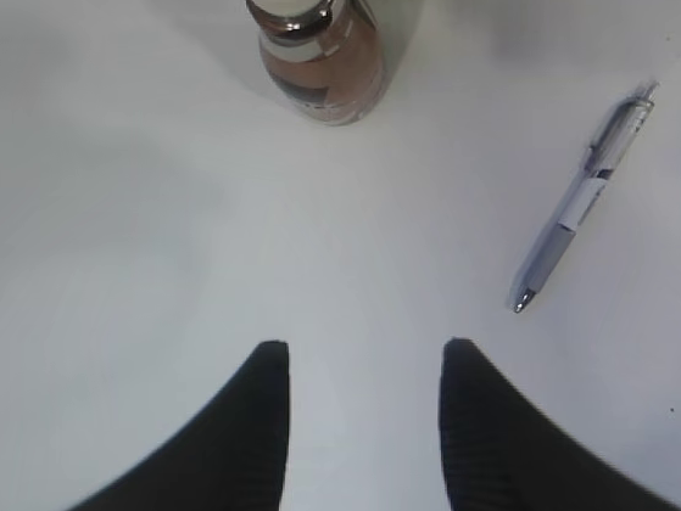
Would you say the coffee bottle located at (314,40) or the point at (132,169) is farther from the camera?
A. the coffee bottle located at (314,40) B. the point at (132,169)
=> B. the point at (132,169)
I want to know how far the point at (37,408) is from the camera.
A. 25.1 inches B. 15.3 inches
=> B. 15.3 inches
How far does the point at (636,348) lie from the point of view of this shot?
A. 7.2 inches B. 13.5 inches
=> B. 13.5 inches
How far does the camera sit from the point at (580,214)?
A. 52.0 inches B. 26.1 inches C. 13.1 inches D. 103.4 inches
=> C. 13.1 inches
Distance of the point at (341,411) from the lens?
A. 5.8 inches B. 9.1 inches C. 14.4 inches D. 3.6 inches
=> C. 14.4 inches
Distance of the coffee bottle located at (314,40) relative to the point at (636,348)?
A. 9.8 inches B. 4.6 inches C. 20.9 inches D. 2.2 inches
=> A. 9.8 inches
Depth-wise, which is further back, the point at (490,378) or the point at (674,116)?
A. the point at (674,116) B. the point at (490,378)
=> A. the point at (674,116)
